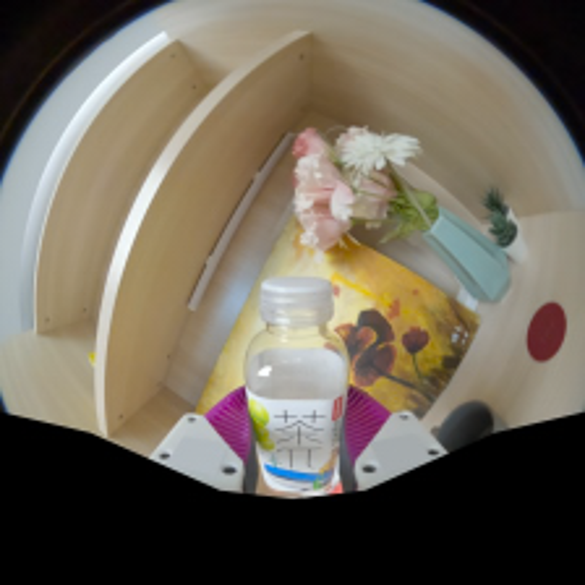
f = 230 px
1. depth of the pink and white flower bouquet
10.1 inches.
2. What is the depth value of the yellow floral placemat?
13.3 inches.
